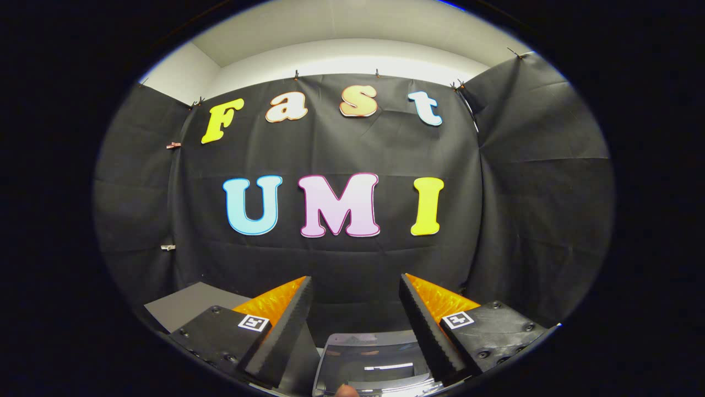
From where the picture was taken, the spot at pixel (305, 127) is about 29.6 inches away.
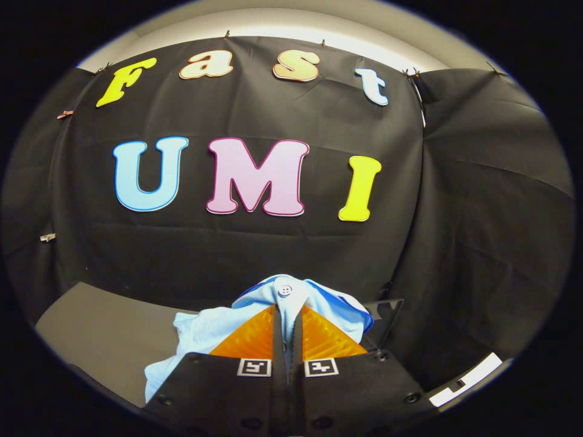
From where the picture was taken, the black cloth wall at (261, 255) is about 28.6 inches away.
